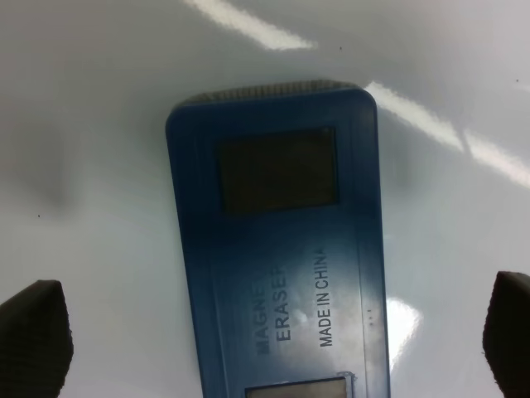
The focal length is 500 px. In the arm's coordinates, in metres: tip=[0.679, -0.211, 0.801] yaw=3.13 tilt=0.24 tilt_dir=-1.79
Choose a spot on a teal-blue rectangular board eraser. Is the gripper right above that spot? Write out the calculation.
Teal-blue rectangular board eraser: pixel (281, 249)
Spot straight below the gripper: (278, 310)
Error right in the image ≈ 0.001 m
Error up in the image ≈ 0.017 m
Image right, in the arm's axes = (cos(yaw), sin(yaw)) = (cos(3.13), sin(3.13)) = (-1.000, 0.012)
Image up, in the arm's axes = (-sin(yaw), cos(yaw)) = (-0.012, -1.000)
Move = error right · image right + error up · image up = 0.001 · (-1.000, 0.012) + 0.017 · (-0.012, -1.000) = (-0.001, -0.017) m
Goal = tip + move = (0.679, -0.211) + (-0.001, -0.017) = (0.678, -0.228) m
Length of the move = √((-0.001)² + (-0.017)²) = 0.017 m
Lined up (within 0.02 m)? 0.017 < 0.02, so yes
